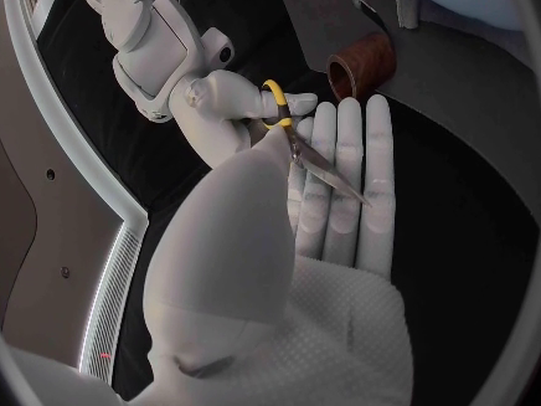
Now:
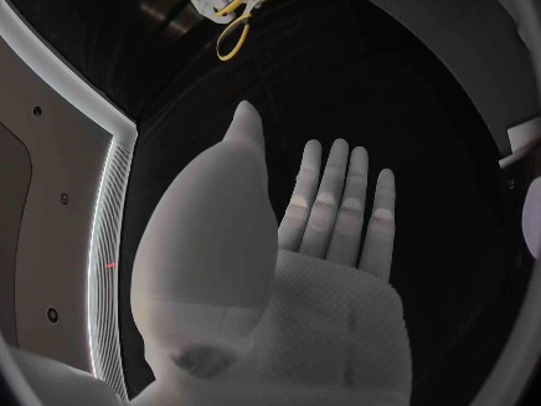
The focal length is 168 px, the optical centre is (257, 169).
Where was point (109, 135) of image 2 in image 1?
[120, 220]
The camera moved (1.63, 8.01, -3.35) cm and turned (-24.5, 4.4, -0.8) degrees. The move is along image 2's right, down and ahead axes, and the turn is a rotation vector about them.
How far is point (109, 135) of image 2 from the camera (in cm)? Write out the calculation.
In image 1: (120, 220)
Lens distortion: too large to triangulate
Depth by eye ≈ 111.2 cm
